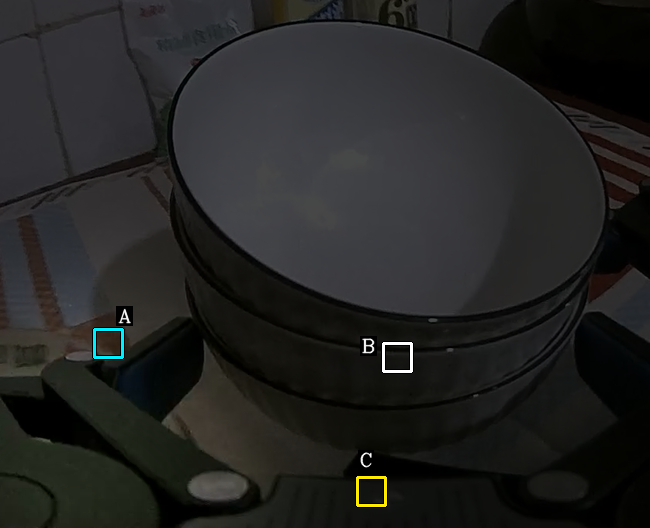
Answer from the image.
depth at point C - 62 mm
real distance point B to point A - 226 mm
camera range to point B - 114 mm
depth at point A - 296 mm
